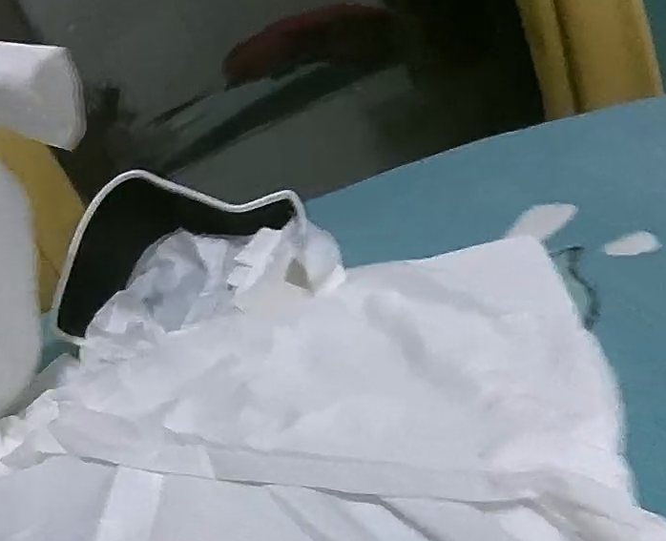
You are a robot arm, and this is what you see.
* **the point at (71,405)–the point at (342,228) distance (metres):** 0.253
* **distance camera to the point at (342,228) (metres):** 0.478
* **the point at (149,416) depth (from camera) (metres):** 0.342
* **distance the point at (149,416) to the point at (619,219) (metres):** 0.317
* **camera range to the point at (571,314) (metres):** 0.273
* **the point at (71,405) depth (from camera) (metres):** 0.396
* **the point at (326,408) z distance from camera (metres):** 0.284
